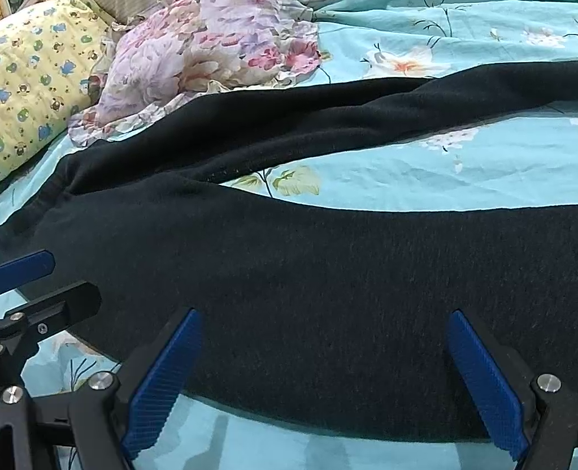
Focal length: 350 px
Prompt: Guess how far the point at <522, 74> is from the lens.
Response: about 20.9 cm

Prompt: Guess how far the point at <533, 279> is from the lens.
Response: about 12.5 cm

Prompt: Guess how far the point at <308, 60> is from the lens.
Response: about 43.1 cm

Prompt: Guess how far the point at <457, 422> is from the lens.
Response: about 10.2 cm

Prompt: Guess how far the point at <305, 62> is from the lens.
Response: about 43.2 cm

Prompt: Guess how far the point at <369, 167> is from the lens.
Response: about 23.9 cm

